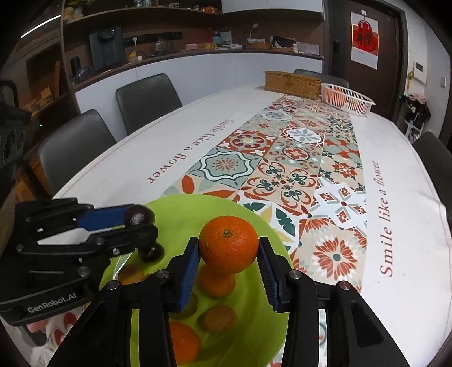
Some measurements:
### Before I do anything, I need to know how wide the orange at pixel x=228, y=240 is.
3.8cm

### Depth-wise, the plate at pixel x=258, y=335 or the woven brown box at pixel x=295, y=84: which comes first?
The plate

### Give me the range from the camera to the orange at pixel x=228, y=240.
10.0cm

